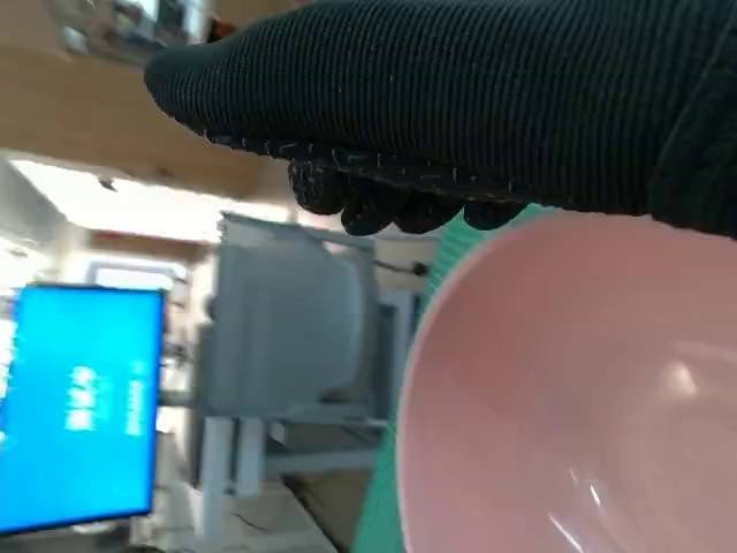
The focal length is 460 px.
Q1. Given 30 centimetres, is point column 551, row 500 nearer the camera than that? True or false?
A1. true

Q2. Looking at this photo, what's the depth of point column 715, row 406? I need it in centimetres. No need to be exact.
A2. Estimated at 13 centimetres.

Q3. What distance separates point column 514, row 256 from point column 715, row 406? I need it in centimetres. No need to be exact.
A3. About 7 centimetres apart.

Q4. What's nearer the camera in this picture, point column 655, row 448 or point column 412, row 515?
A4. Point column 655, row 448 is closer to the camera.

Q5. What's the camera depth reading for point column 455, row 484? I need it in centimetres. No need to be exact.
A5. About 17 centimetres from the camera.

